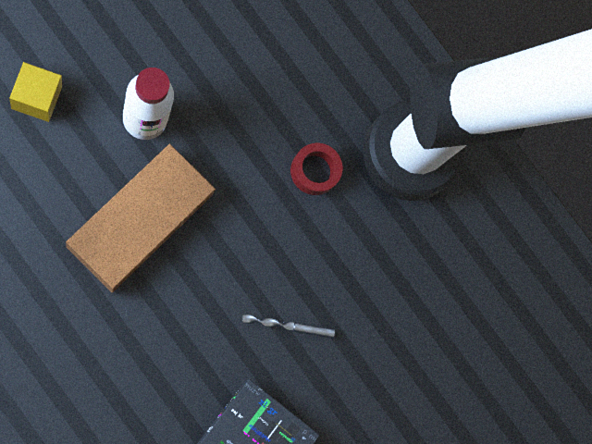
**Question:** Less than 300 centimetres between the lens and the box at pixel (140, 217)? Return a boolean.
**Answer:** True

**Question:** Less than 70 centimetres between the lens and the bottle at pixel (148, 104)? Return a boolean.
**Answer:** False

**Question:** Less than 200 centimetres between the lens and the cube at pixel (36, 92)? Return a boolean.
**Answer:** True

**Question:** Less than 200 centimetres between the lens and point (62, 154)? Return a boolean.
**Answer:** True

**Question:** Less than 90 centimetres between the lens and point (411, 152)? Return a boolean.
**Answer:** False

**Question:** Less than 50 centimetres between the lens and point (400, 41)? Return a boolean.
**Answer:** False

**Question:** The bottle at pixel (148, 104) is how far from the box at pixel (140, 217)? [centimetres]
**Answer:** 11.3 centimetres.

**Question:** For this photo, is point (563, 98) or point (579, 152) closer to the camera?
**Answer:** Point (563, 98).

